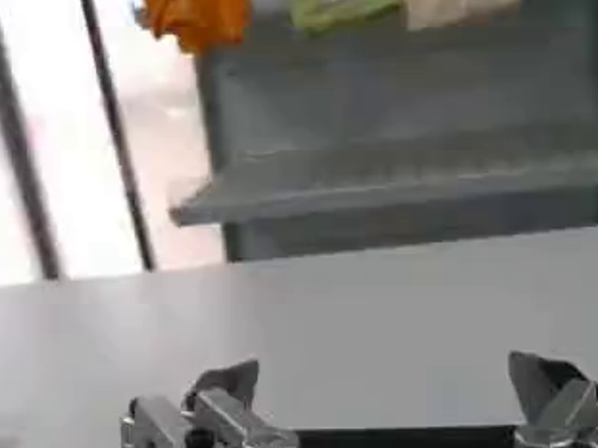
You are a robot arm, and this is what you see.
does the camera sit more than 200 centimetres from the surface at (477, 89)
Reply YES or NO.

NO.

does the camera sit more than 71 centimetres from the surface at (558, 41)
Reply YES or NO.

YES.

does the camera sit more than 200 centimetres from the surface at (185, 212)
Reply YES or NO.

NO.

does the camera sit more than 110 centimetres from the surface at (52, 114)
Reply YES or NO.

YES.

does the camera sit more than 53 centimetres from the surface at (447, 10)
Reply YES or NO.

YES.

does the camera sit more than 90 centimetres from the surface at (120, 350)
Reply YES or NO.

NO.

